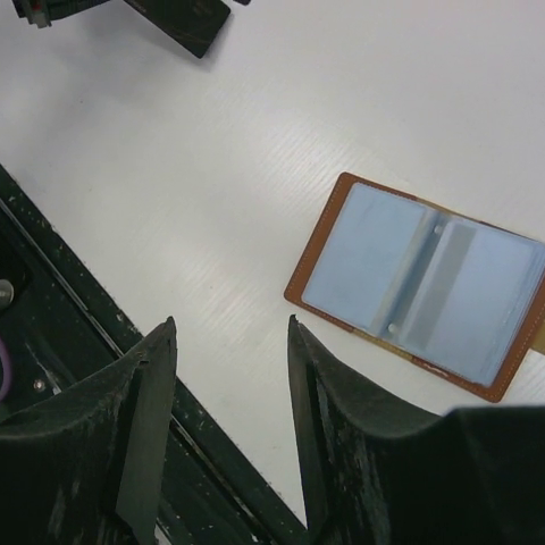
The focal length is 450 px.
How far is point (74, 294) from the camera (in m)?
0.42
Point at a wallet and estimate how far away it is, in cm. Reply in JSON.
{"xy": [439, 286], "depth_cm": 29.2}
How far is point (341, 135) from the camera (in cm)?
33.4
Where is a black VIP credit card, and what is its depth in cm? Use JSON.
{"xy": [192, 22], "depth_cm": 36.3}
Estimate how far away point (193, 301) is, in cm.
36.7
